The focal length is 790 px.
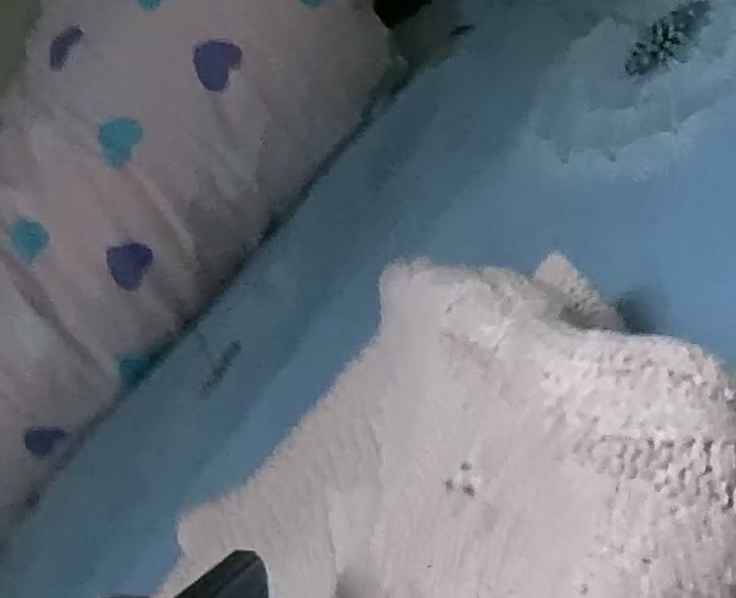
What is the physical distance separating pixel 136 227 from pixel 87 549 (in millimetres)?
270

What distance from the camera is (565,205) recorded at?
283 millimetres

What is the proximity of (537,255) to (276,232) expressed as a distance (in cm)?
44.1

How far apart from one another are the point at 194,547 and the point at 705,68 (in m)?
0.265

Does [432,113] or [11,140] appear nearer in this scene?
[432,113]

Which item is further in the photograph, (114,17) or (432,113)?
(114,17)

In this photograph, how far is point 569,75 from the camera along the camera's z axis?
382 millimetres

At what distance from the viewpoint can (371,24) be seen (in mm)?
674

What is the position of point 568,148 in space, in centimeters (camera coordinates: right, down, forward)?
(8.1, -6.3, 31.8)

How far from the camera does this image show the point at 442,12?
0.837 metres

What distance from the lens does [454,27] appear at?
0.729 meters

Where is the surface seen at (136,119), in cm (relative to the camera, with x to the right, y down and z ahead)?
(-19.3, -15.0, 63.3)

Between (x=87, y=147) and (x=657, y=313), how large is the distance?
1.835 feet

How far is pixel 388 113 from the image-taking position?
0.687m

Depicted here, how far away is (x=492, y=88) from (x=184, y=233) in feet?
0.990

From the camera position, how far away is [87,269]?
655 mm

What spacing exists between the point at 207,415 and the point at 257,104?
0.899ft

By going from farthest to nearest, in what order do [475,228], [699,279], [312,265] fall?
1. [312,265]
2. [475,228]
3. [699,279]

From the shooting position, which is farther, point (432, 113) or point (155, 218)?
point (155, 218)

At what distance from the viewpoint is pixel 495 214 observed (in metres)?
0.330

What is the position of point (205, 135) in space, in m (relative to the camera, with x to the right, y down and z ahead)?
(-0.135, -0.135, 0.640)

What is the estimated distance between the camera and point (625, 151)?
0.900 feet

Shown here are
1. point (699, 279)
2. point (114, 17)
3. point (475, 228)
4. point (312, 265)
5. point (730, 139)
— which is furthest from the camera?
point (114, 17)
